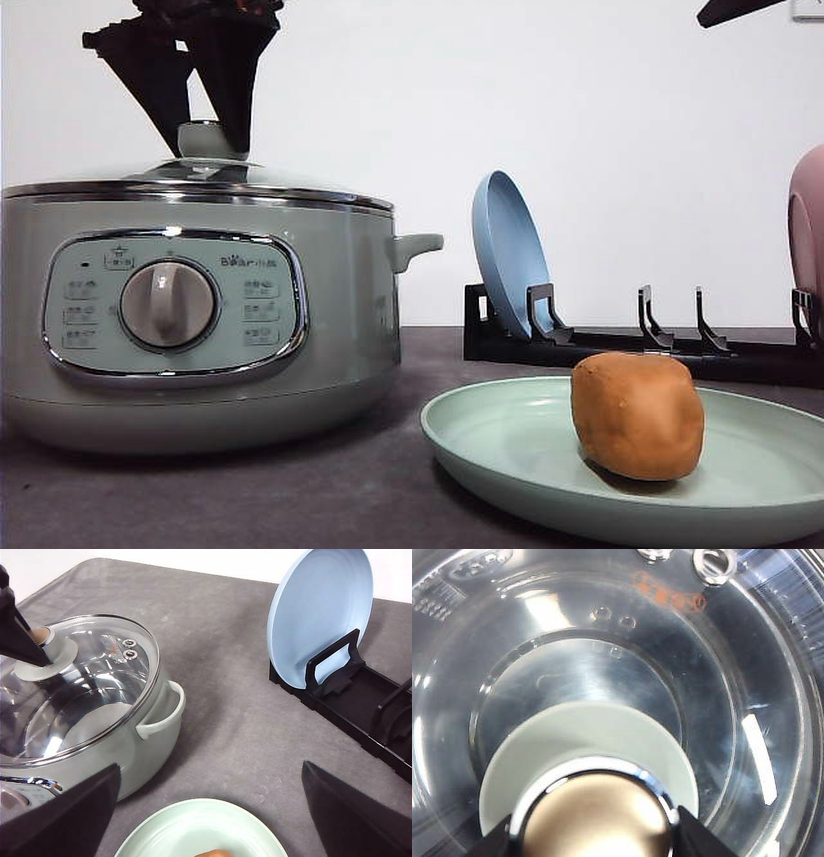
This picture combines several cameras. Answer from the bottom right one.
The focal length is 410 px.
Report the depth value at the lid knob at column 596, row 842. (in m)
0.101 meters.

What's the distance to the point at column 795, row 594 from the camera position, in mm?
165 millimeters.

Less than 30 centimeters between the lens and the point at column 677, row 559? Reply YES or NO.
YES.

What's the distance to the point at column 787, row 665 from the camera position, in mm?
190 millimeters.

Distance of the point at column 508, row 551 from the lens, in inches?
6.2 inches.

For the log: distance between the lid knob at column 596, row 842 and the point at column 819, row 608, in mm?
126 millimeters.

